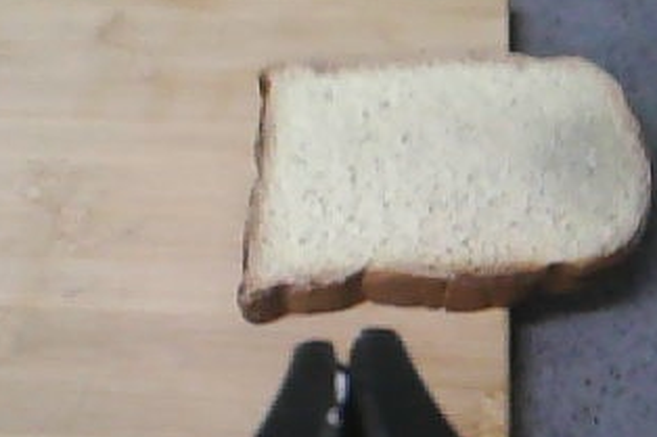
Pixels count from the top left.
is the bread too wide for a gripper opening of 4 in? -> Yes.
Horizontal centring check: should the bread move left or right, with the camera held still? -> Left.
